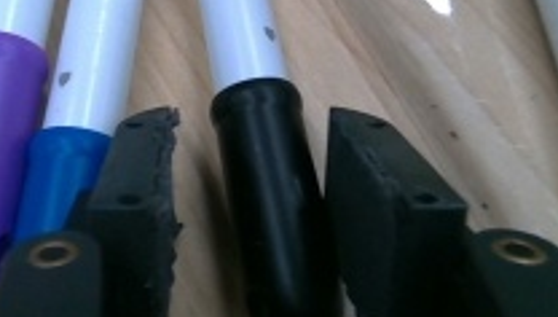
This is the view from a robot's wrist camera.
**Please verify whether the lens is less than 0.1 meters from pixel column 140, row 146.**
yes

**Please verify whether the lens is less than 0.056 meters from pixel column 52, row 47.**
no

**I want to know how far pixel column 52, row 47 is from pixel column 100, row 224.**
0.065 meters

